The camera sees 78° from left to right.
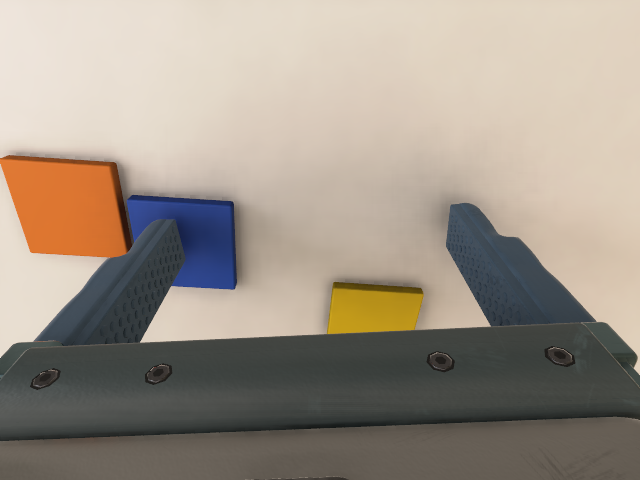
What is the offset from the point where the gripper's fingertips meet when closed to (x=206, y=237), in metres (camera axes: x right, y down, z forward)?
(-0.047, 0.002, 0.009)

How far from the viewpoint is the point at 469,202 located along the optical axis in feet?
0.561

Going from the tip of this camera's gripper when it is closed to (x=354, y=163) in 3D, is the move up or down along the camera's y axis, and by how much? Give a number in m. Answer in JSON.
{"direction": "up", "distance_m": 0.029}

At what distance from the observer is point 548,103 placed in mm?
151

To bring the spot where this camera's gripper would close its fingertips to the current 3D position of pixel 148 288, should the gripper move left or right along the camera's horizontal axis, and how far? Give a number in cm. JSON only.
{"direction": "left", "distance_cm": 5.6}

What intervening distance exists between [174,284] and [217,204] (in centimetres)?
4.8

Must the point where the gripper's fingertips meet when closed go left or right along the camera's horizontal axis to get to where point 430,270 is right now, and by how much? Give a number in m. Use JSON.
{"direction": "right", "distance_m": 0.056}

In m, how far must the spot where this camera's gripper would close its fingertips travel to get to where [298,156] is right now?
0.032

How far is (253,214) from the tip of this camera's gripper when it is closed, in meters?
0.030

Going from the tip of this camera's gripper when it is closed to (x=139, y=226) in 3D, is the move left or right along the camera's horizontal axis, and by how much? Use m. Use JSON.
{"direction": "left", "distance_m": 0.075}

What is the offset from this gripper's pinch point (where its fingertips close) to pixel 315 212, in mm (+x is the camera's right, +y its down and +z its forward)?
(1, -9, 10)

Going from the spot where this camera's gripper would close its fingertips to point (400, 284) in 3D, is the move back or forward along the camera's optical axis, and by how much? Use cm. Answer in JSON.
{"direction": "forward", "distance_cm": 2.9}

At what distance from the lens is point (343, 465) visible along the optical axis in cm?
5.3

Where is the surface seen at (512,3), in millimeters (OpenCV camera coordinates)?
(66, -81, 135)

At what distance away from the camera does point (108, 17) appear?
13.7cm

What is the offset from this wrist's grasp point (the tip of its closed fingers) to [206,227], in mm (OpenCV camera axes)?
(-46, -2, 6)

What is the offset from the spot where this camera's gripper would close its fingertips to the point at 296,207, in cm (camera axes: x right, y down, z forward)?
(-0.7, -1.1, 0.8)

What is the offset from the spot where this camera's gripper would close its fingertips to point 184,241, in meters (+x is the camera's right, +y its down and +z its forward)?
(-0.057, 0.004, 0.010)

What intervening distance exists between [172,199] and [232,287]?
49 millimetres

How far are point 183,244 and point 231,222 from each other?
0.025 meters
